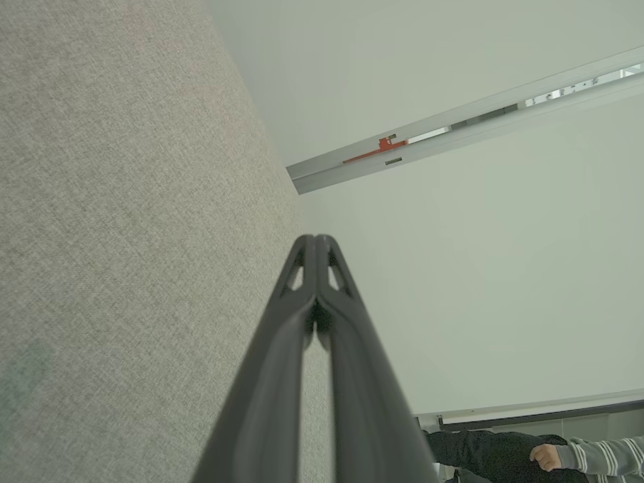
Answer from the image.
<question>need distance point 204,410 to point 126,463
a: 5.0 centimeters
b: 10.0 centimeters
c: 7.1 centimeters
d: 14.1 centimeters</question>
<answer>a</answer>
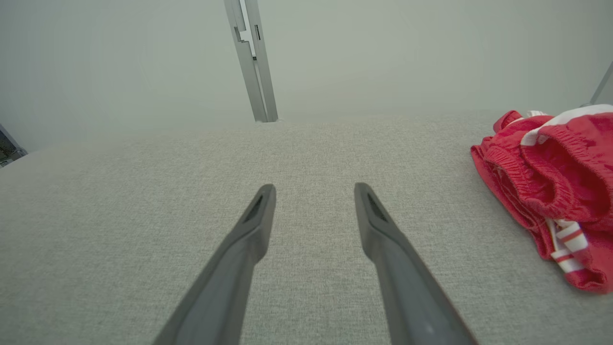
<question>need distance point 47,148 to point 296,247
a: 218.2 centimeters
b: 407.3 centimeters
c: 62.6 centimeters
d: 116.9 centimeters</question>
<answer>c</answer>
